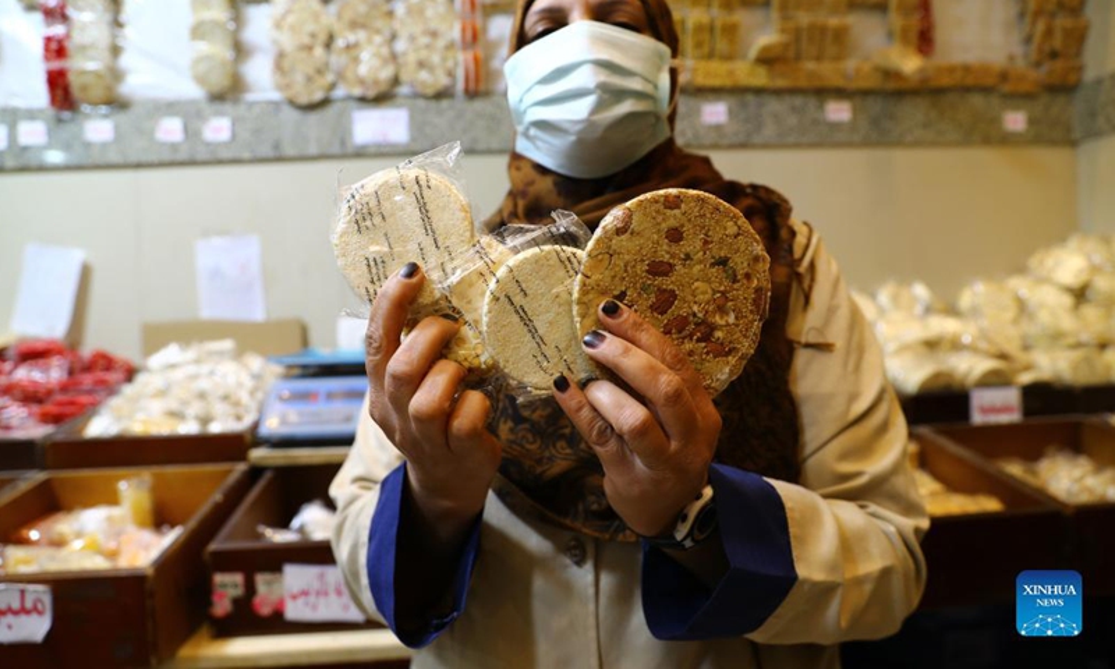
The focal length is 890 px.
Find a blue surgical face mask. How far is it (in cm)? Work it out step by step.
Pixel: (590, 98)
Edge pixels: (512, 116), (669, 81)
Span in the image = √((669 - 512)² + (116 - 81)²) = 161 px
True span ≈ 13.8 cm
Depth = focal length × true span / span in the image = 890 × 13.8 / 161 = 76.3 cm
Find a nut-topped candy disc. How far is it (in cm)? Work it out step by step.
Pixel: (682, 278)
Edge pixels: (601, 222), (758, 331)
Span in the image = √((758 - 601)² + (331 - 222)²) = 191 px
True span ≈ 12.3 cm
Depth = focal length × true span / span in the image = 890 × 12.3 / 191 = 57.3 cm
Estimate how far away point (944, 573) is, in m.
1.081
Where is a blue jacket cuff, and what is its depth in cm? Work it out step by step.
Pixel: (390, 556)
Edge pixels: (382, 481), (434, 639)
Span in the image = √((434 - 382)² + (639 - 481)²) = 166 px
True span ≈ 13.3 cm
Depth = focal length × true span / span in the image = 890 × 13.3 / 166 = 71.3 cm
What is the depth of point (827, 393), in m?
0.745
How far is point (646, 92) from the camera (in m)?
0.772
